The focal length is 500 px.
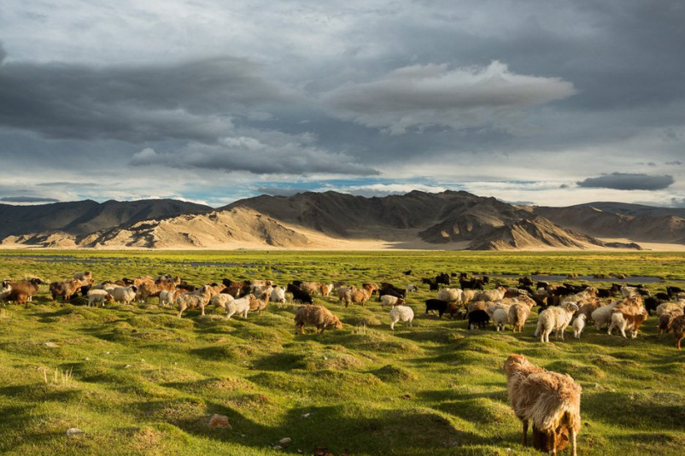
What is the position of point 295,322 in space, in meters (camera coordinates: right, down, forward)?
(-2.59, 5.17, 27.06)

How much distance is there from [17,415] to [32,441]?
6.71 feet

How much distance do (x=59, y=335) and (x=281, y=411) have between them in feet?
50.0

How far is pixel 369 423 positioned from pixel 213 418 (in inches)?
150

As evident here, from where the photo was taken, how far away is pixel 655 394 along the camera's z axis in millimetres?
14346

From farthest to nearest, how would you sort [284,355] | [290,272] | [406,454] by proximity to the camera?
[290,272] → [284,355] → [406,454]

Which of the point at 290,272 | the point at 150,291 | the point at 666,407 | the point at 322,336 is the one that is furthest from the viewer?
the point at 290,272

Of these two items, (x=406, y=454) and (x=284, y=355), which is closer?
(x=406, y=454)

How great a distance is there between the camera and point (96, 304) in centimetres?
3304

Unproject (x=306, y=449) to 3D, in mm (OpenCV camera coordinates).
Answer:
(-822, 5023, 11213)

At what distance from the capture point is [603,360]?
20.1 m

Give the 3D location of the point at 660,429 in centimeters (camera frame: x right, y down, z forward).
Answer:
(795, 506, 1246)

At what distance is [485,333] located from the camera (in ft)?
85.1

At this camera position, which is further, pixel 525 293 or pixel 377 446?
pixel 525 293

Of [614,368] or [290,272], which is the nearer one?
[614,368]

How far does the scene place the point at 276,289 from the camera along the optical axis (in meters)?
36.4

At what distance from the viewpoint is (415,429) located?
1172 centimetres

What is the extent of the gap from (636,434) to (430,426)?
4.88 m

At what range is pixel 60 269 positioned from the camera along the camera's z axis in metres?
73.6

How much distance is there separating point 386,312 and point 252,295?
357 inches

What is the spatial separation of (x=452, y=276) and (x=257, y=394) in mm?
54907

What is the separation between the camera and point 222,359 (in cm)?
1981

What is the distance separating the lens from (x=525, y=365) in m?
12.1
